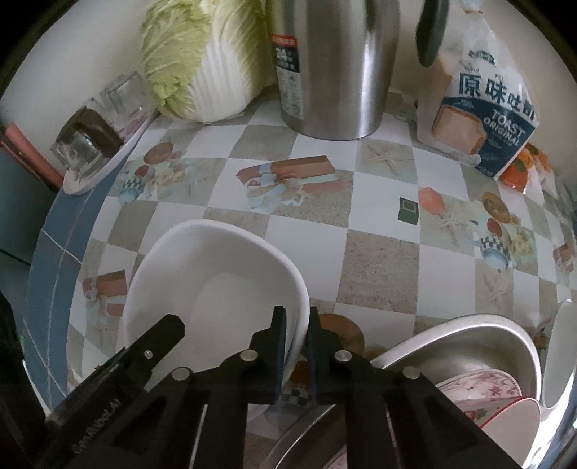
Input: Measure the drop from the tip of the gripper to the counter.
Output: The tips are 3.4 cm up.
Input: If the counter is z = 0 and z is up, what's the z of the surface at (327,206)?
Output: It's 0.0 cm up.
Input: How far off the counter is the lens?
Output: The camera is at 16.8 cm.
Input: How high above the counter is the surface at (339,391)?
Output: Its height is 9.2 cm.
